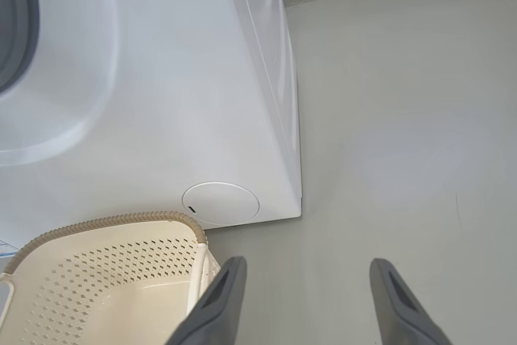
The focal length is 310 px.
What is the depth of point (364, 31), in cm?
69.0
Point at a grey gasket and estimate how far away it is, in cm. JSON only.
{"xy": [12, 69], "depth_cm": 26.9}
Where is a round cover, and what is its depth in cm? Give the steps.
Position in the image: (220, 203)
Endpoints: (186, 208), (256, 199)
Span in the image = sqrt((256 - 186)^2 + (208 - 199)^2) = 71 px
Real span: about 9.9 cm
Distance = focal length * real span / span in the image = 310 * 9.9 / 71 = 43.2 cm
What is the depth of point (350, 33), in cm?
69.4
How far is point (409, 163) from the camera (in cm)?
48.3
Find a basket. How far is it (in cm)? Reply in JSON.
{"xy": [102, 226], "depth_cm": 38.1}
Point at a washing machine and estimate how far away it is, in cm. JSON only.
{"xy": [178, 113], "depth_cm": 29.7}
